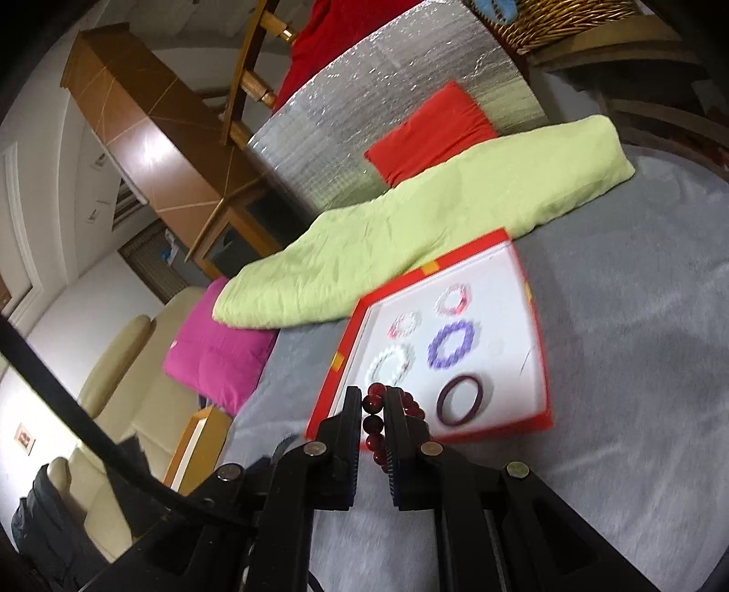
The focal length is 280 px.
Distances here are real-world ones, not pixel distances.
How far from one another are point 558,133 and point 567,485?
1.444ft

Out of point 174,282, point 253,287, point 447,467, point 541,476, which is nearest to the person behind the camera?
point 447,467

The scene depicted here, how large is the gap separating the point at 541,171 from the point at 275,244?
0.933m

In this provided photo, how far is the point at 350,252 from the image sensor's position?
500 millimetres

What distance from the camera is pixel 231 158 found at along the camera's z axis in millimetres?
937

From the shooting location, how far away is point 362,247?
1.598 ft

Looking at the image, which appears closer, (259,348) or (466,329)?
(466,329)

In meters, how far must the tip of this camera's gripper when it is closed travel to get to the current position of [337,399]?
0.246

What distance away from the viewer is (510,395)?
8.10 inches

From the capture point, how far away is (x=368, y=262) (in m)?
0.463

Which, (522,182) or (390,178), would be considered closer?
(522,182)

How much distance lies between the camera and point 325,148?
864mm

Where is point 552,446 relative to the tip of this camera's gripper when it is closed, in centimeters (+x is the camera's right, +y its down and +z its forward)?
(12.9, 5.3, 2.4)

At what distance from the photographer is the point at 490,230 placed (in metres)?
0.347

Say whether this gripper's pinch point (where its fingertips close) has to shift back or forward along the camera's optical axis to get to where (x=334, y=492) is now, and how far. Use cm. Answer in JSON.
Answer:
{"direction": "back", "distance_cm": 6.0}

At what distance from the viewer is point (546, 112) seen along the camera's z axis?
0.568 meters

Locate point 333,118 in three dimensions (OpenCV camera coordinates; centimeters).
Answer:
(-12.3, -69.8, 77.2)

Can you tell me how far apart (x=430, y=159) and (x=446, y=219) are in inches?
18.40

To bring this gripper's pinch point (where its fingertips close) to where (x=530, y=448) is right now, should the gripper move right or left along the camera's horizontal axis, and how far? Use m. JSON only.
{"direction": "right", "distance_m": 0.116}

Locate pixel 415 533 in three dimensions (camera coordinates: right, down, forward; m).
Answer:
(0.036, 0.167, 0.172)

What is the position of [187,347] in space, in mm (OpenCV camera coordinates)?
(-507, 72, 660)

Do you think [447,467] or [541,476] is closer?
[447,467]

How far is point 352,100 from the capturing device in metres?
0.715

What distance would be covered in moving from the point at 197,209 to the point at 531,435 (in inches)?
48.25

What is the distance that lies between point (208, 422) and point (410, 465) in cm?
61.8

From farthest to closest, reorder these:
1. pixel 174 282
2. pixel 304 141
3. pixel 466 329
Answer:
pixel 174 282 > pixel 304 141 > pixel 466 329

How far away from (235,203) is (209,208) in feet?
0.397
